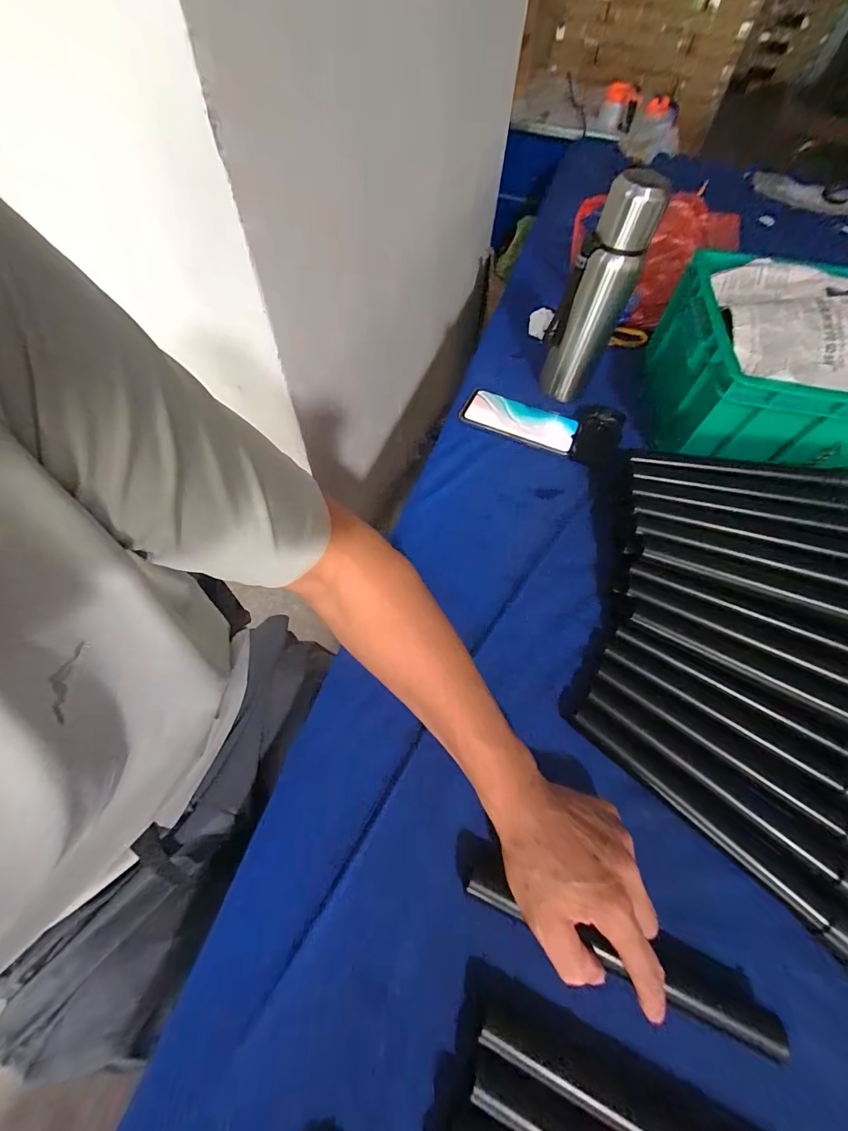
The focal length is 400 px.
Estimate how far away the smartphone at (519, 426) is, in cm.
56.6
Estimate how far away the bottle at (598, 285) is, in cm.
50.7
